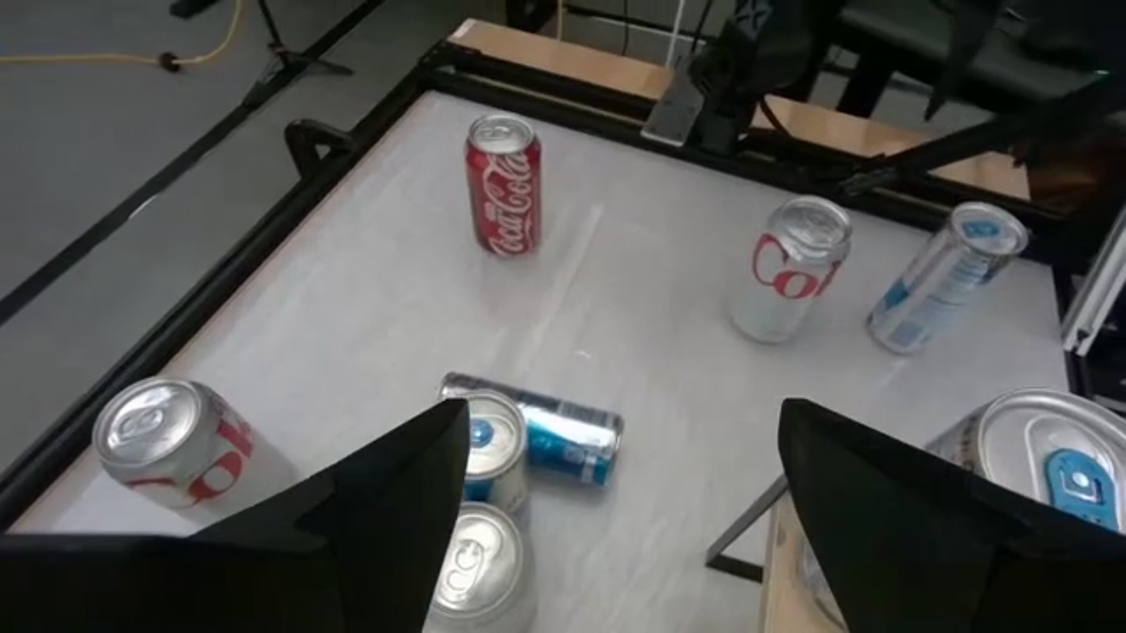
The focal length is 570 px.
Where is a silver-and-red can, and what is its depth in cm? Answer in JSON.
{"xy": [502, 143], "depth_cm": 45.7}
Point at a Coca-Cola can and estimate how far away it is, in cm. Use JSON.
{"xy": [185, 454], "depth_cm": 30.5}
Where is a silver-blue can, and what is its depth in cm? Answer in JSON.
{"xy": [572, 429], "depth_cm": 39.2}
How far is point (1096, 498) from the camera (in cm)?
14.1
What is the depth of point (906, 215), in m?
0.592
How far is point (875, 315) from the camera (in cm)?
50.8
